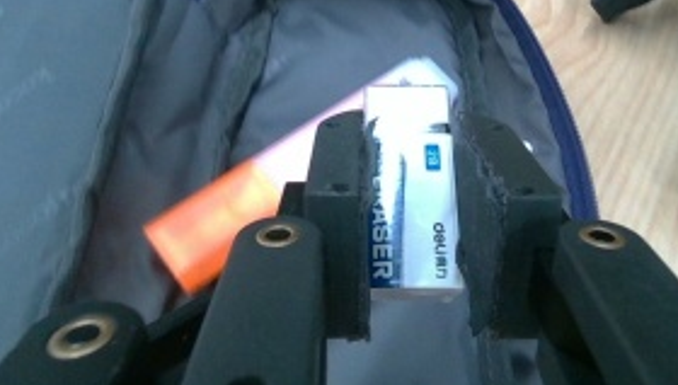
- Give me the depth of the white eraser.
- About 9.2 cm.
- What's the camera's distance to the spot at pixel (153, 190)?
- About 18.2 cm.
- Estimate how far from the lens the spot at pixel (182, 335) is.
- About 7.2 cm.
